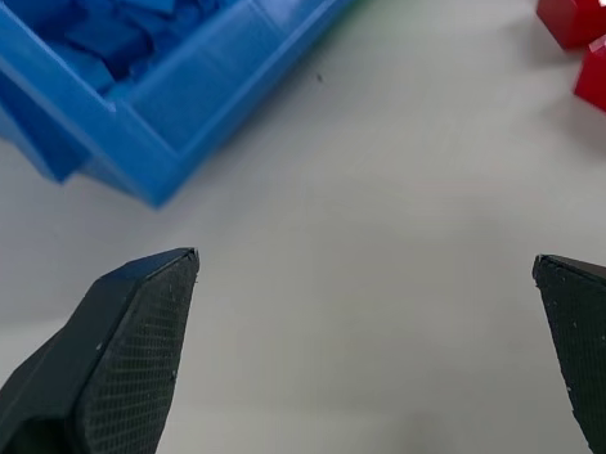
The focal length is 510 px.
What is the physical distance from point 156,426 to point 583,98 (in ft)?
0.629

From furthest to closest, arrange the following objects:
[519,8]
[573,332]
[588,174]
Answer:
[519,8], [588,174], [573,332]

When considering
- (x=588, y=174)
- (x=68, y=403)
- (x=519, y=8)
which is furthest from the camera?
(x=519, y=8)

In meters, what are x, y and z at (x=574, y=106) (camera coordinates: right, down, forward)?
(0.105, -0.047, 0.192)

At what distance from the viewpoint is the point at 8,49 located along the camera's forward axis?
0.142m

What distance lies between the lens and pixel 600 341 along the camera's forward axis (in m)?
0.076

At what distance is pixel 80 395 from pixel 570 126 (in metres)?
0.188

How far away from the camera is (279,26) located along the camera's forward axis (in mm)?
179

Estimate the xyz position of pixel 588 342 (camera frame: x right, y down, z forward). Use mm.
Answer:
(46, 19, 79)

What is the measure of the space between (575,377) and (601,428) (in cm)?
1.0

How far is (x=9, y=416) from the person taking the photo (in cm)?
5.8

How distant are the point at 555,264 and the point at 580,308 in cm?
1.3

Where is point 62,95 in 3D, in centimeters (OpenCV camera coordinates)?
(-6.7, -3.7, 14.5)

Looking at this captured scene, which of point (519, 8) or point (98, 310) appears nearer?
point (98, 310)

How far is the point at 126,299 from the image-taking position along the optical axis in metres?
0.073

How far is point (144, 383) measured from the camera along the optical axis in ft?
0.244

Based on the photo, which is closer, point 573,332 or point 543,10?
point 573,332

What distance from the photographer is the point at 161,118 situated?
0.508 ft

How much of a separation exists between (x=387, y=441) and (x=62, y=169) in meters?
0.141

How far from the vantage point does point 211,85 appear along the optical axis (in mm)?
164

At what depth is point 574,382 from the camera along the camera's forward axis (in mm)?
84

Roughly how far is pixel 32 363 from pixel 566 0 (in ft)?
0.728

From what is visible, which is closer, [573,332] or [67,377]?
[67,377]
